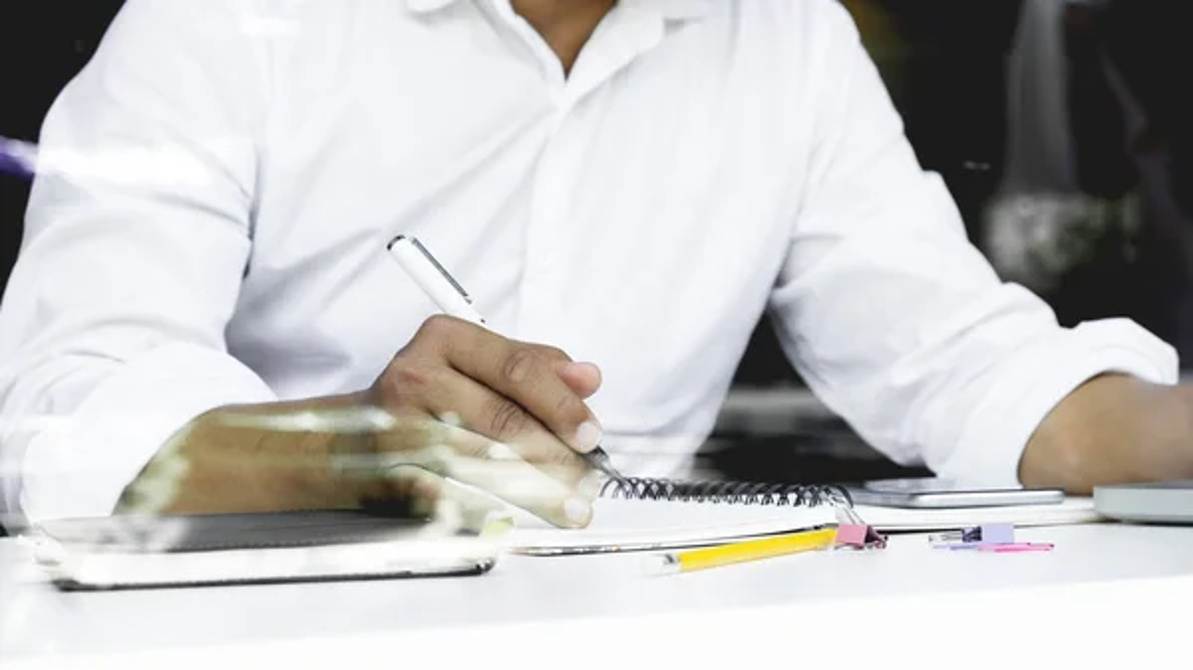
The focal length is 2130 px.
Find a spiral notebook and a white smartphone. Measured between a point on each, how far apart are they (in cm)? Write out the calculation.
Spiral notebook: pixel (681, 517), depth ≈ 116.2 cm
White smartphone: pixel (945, 496), depth ≈ 128.9 cm
Offset in the image plane ≈ 16.5 cm
Depth offset = 128.9 − 116.2 = 12.7 cm
Distance = √(offset in the image plane² + depth offset²) = √(16.5² + 12.7²) = 20.8 cm
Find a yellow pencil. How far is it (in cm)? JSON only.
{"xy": [748, 551], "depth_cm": 104.7}
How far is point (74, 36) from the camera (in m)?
1.434
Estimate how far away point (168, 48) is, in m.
1.496
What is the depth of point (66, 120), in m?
1.432
